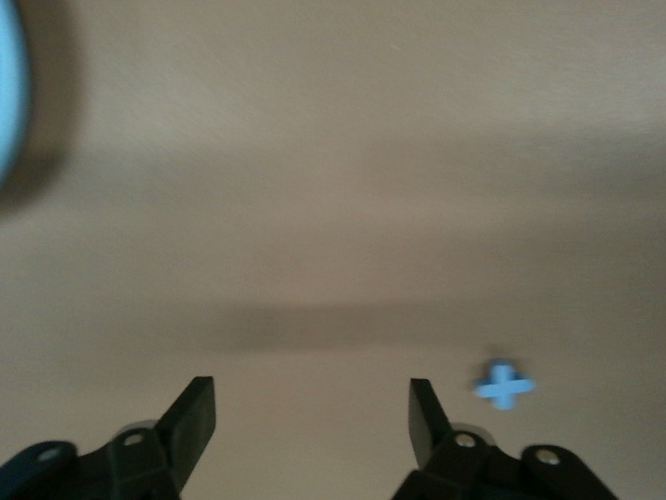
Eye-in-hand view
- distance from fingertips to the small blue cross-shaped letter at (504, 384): 12.6 cm
